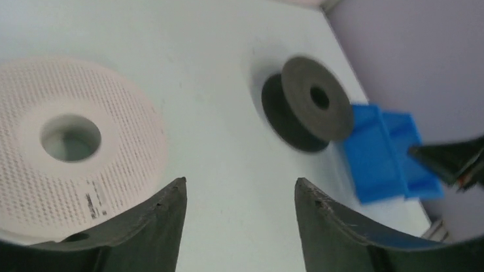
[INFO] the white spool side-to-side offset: 216 mm to the left
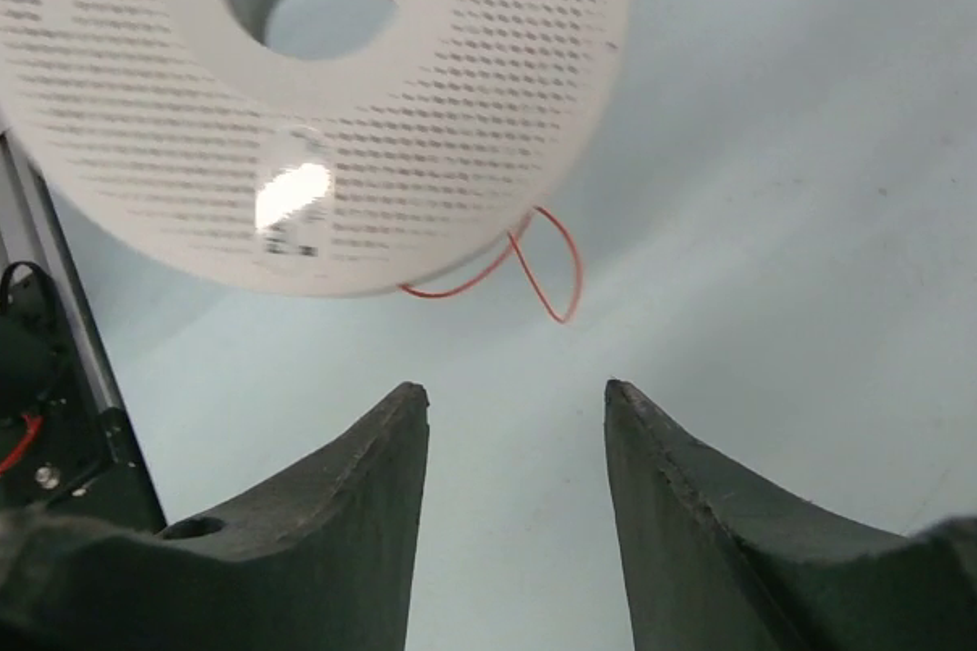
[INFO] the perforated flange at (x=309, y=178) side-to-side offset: 61 mm to the left
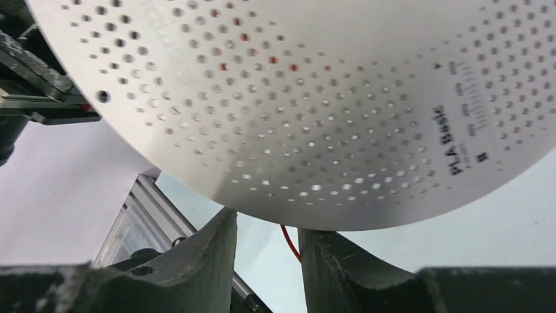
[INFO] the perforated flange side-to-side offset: 25 mm to the right
